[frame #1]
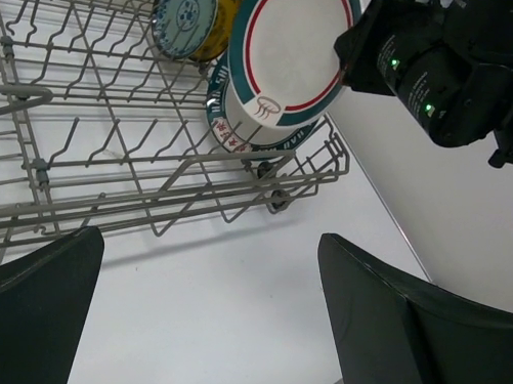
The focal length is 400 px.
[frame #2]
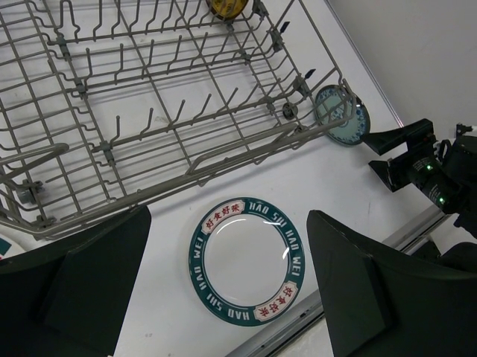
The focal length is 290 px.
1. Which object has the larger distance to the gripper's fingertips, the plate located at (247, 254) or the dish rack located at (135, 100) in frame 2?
dish rack
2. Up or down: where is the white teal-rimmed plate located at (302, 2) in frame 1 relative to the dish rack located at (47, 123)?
up
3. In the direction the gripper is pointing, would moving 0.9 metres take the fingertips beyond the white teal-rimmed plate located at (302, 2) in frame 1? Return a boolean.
true
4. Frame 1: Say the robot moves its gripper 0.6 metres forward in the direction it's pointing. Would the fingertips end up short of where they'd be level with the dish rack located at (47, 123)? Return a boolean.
false
